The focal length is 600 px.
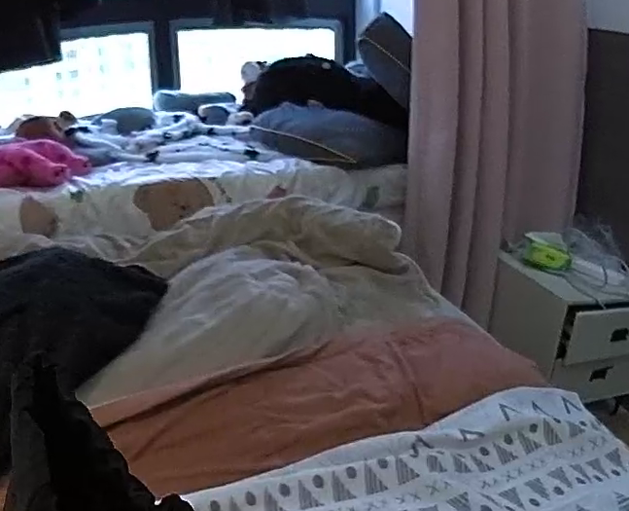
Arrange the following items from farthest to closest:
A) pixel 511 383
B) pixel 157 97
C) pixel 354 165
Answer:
1. pixel 157 97
2. pixel 354 165
3. pixel 511 383

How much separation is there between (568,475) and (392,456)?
259 millimetres

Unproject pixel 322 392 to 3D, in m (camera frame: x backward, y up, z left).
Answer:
(-0.864, -0.200, -0.013)

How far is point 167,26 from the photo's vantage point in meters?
2.176

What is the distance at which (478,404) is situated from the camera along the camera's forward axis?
0.861 metres

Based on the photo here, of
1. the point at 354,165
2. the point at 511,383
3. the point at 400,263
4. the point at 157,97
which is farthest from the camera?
the point at 157,97

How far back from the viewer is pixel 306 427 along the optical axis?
0.793 metres

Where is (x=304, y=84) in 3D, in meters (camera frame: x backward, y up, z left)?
(-1.843, 0.544, 0.013)

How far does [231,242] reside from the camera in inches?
47.26

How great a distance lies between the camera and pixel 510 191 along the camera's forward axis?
161.2 cm

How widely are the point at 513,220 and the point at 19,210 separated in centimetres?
129.3

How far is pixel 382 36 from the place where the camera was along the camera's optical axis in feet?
5.325

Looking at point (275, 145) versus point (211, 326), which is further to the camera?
point (275, 145)

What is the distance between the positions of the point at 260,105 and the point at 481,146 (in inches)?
29.94

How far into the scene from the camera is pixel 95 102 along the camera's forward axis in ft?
6.941

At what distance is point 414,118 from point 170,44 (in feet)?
3.653

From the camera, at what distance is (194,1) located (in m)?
2.172

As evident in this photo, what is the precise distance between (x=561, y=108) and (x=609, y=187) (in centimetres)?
28.9

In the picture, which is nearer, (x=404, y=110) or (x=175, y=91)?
(x=404, y=110)

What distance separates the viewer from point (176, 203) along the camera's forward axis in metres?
1.457

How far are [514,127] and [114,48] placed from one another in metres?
1.451

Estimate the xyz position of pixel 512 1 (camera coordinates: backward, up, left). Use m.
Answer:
(-1.471, 0.716, -0.549)
